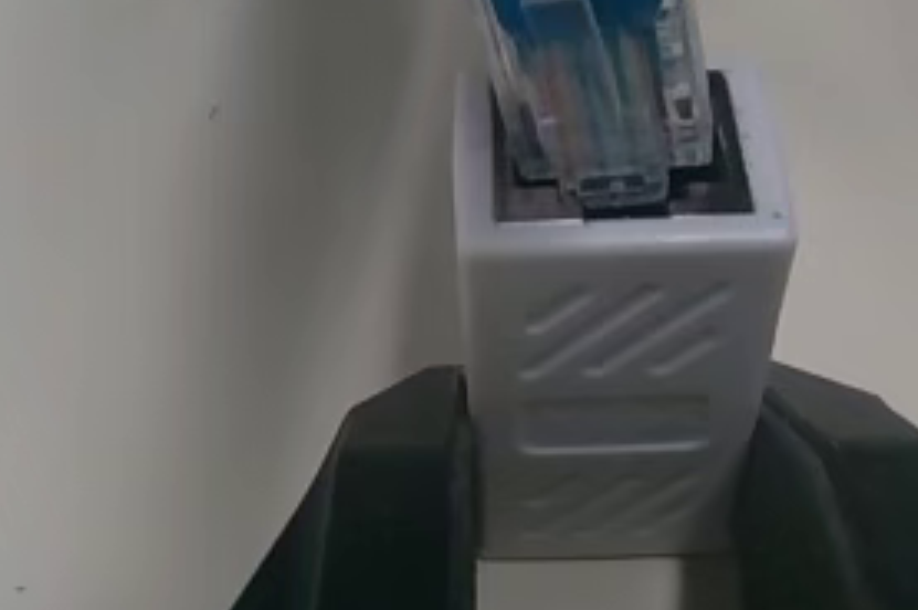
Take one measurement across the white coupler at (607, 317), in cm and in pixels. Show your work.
Physical size ≈ 1.9 cm
Edges: (464, 326), (779, 307)
Size in pixels = √((779 − 464)² + (326 − 307)²) = 316 px
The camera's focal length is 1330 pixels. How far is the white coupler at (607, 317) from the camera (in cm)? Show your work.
Depth = focal length × physical size / size in pixels = 1330 × 1.9 / 316 = 8.0 cm
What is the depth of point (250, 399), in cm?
11.1
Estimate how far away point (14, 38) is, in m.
0.14
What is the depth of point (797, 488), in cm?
7.8
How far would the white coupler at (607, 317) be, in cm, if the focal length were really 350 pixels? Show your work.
Depth = focal length × physical size / size in pixels = 350 × 1.9 / 316 = 2.1 cm
